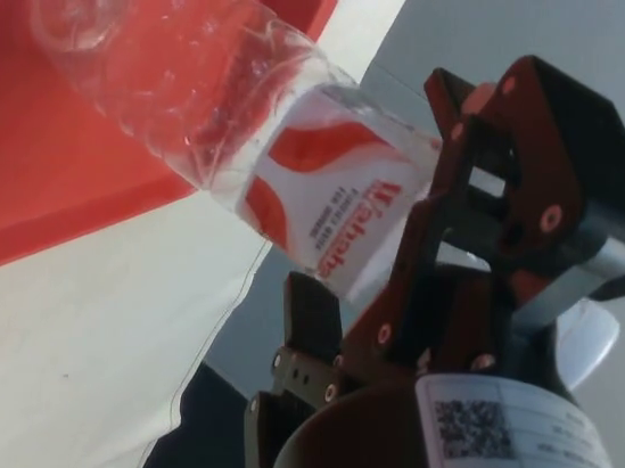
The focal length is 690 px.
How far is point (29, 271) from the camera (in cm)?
34.9
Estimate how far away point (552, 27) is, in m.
0.87
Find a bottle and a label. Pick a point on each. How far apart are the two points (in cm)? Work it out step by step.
Bottle: at (230, 96), depth ≈ 21.9 cm
Label: at (338, 177), depth ≈ 20.4 cm
Gap in the image plane ≈ 4.3 cm
Depth gap = 21.9 - 20.4 = 1.5 cm
Straight-line distance = sqrt(gap in the image plane^2 + depth gap^2) = sqrt(4.3^2 + 1.5^2) = 4.6 cm
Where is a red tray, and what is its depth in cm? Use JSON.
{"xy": [9, 190], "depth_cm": 28.7}
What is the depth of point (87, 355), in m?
0.49
